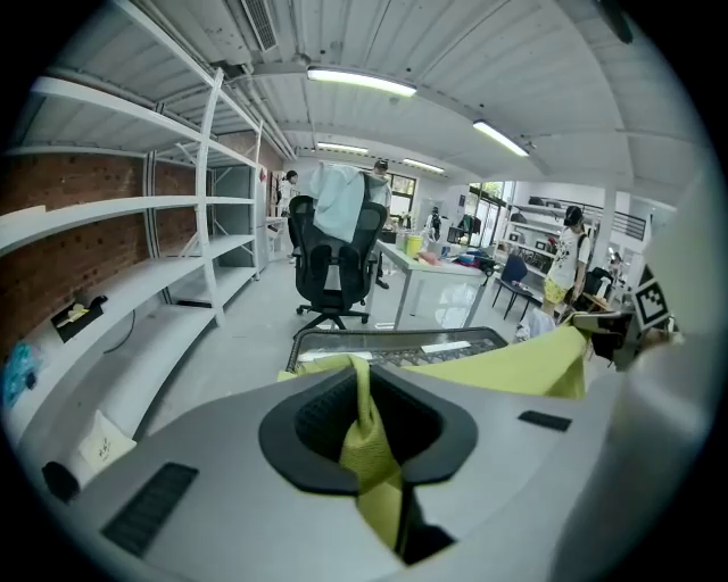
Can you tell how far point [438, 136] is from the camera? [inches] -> It's about 104.3 in away.
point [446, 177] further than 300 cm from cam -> yes
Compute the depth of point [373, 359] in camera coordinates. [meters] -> Close to 0.368 m.
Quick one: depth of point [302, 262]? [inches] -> That's 40.8 in.
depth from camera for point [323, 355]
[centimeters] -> It's about 35.6 cm away.
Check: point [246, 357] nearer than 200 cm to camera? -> yes
